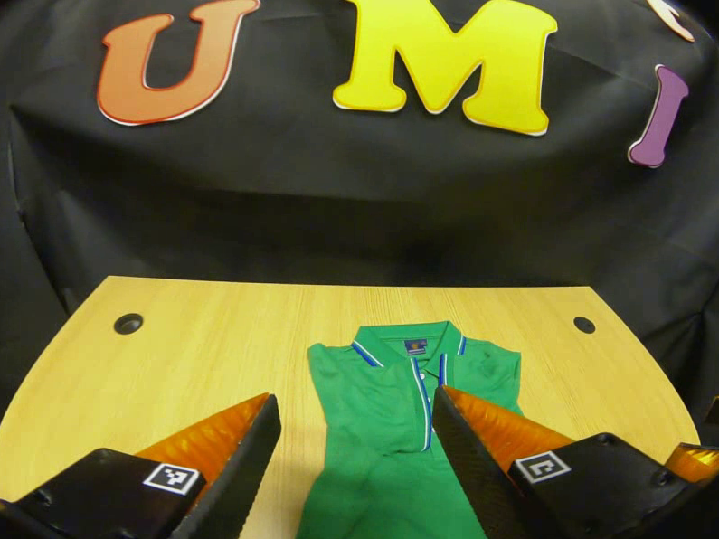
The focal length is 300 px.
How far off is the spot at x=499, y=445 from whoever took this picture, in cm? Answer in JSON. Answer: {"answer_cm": 7.5}
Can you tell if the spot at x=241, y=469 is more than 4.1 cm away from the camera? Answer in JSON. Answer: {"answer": true}
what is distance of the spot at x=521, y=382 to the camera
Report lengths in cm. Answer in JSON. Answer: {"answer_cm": 33.3}
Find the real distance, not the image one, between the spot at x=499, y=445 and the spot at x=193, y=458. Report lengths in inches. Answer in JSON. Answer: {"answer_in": 4.1}
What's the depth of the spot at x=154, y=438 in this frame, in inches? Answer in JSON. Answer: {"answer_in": 8.6}
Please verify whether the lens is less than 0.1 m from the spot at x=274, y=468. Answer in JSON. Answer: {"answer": false}
